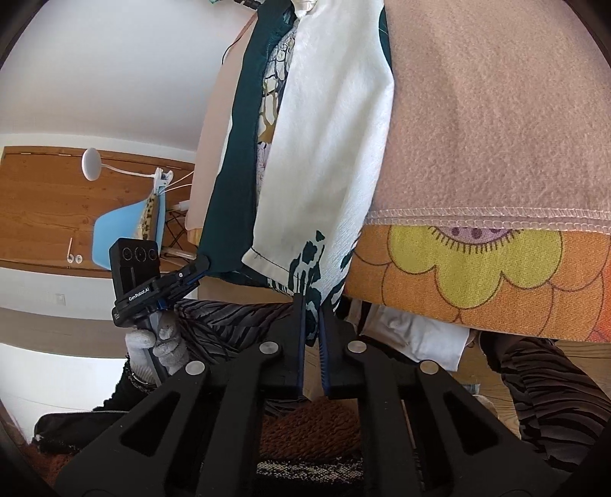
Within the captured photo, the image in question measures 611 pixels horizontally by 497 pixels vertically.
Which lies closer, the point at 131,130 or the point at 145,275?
the point at 145,275

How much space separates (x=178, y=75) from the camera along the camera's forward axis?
68.8cm

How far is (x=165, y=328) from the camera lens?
9.95 inches

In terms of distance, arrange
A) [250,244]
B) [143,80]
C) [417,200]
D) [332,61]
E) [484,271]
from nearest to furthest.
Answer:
[484,271]
[417,200]
[332,61]
[250,244]
[143,80]

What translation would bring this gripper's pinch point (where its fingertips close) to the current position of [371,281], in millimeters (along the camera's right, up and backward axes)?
(36, 13, -3)

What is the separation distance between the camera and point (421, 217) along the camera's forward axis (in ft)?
0.356

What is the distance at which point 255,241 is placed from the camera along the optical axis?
0.196 metres

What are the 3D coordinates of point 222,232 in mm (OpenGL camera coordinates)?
(-92, 10, -246)

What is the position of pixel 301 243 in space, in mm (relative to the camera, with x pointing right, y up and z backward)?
(-4, -2, -163)

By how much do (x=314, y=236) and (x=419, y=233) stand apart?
6.8cm

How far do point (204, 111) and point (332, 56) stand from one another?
1.181 meters

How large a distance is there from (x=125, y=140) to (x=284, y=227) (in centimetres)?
188.6

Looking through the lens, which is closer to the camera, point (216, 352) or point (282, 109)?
point (282, 109)

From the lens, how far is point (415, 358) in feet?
1.131

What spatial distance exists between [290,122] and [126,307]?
0.887ft

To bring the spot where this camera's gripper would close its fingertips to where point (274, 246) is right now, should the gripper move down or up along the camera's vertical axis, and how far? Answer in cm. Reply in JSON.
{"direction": "up", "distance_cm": 3.2}

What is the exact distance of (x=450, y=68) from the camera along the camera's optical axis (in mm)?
85

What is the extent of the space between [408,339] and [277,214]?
336 millimetres

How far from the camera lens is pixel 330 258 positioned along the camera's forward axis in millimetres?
127

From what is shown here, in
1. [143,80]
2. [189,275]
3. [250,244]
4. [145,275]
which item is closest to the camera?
[250,244]

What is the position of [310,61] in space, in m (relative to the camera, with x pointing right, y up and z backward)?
(0.003, 0.155, -0.160)

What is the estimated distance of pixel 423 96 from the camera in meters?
0.102

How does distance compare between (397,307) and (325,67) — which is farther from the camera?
(325,67)

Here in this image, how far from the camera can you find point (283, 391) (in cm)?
6.5

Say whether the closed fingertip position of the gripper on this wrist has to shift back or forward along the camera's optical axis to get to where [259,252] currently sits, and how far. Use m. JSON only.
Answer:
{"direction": "forward", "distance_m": 0.063}

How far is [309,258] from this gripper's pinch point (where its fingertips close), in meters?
0.036

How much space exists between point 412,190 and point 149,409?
144 mm
